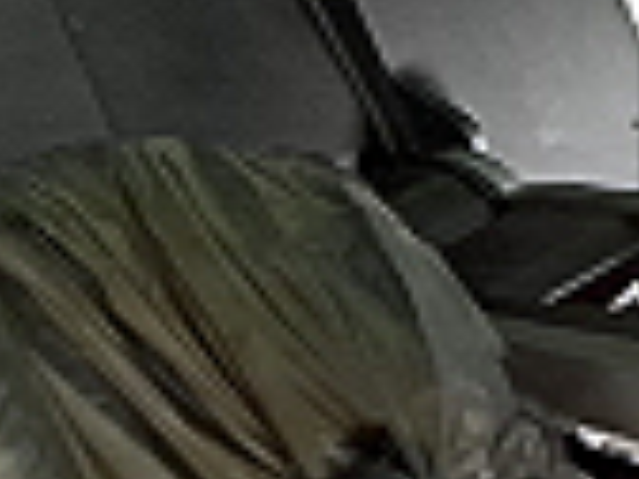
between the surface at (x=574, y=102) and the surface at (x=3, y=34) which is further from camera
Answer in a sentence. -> Between the surface at (x=574, y=102) and the surface at (x=3, y=34), the object deeper in the scene is the surface at (x=574, y=102).
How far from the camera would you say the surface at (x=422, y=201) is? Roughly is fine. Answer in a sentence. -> The camera sees the surface at (x=422, y=201) at a depth of 39 cm.
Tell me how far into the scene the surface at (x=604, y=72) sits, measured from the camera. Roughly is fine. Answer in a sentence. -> By my estimate, the surface at (x=604, y=72) is 60 cm from the camera.
